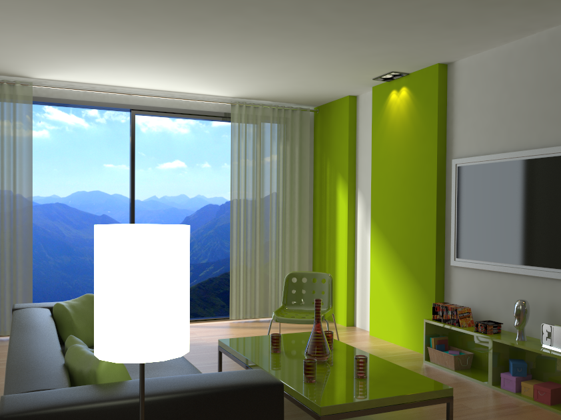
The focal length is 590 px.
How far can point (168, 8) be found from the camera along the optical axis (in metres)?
3.98

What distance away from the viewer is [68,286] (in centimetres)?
1221

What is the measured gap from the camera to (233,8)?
3.95 m

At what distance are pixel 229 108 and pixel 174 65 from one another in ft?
5.40

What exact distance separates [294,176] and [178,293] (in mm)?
5589

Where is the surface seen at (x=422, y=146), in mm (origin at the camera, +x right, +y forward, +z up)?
(1313, 5426, 584)

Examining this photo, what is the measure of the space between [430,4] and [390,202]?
8.07ft

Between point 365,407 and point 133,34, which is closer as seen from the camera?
point 365,407

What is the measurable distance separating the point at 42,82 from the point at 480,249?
15.4 feet

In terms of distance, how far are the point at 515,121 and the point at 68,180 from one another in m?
9.85

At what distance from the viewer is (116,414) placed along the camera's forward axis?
205cm

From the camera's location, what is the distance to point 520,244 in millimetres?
4399

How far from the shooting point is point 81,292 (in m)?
12.3

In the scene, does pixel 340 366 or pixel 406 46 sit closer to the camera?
pixel 340 366

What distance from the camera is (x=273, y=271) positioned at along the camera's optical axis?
7.17m

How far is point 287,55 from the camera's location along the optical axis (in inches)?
200

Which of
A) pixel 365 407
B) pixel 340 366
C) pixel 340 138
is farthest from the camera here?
pixel 340 138

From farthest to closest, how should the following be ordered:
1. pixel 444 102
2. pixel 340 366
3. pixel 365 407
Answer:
pixel 444 102, pixel 340 366, pixel 365 407

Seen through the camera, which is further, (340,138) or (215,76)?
(340,138)

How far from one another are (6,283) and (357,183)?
384 cm

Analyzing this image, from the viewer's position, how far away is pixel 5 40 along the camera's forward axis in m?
4.80

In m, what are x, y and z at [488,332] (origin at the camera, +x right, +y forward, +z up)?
(1.58, 4.42, -0.93)

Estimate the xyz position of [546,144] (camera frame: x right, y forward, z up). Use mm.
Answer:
(1929, 4233, 474)
